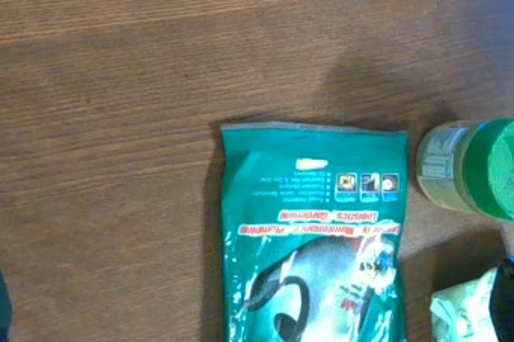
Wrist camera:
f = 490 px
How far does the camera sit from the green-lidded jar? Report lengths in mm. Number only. 300
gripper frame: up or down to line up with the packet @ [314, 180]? down
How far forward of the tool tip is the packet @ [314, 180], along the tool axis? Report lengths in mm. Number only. 215
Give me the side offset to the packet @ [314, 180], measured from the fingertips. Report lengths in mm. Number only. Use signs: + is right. +42
